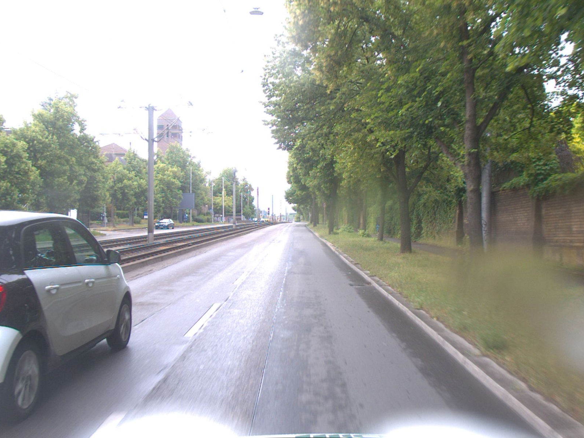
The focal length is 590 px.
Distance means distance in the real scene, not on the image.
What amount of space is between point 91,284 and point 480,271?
32.9 feet

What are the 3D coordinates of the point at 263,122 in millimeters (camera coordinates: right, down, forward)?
(-1054, -3416, 21989)

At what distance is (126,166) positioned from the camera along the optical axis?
263 ft

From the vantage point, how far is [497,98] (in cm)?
1339

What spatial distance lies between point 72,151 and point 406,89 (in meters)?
42.2

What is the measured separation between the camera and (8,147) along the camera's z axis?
35.3 m

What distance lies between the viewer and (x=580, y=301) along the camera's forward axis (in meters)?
8.74

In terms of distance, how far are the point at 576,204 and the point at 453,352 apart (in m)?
11.2

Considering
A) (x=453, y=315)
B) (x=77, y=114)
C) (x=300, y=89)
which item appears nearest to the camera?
(x=453, y=315)

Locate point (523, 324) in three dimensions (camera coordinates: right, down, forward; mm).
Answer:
(2781, 1203, 6982)

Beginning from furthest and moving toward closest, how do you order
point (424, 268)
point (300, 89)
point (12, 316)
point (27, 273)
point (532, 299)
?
1. point (300, 89)
2. point (424, 268)
3. point (532, 299)
4. point (27, 273)
5. point (12, 316)

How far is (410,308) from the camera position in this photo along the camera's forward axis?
31.3ft

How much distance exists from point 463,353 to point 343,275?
8902mm

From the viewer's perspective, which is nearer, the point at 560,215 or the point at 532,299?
the point at 532,299

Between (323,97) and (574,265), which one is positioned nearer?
(574,265)

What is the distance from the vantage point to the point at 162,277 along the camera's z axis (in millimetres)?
14703

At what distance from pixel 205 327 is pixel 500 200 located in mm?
16564

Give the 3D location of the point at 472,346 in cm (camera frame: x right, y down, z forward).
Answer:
(204, 137, 658)

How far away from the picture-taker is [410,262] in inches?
671

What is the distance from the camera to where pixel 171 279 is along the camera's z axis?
14.2 m

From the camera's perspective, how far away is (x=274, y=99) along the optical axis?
70.8 feet

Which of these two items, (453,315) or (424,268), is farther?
(424,268)

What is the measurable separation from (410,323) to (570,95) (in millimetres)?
9728
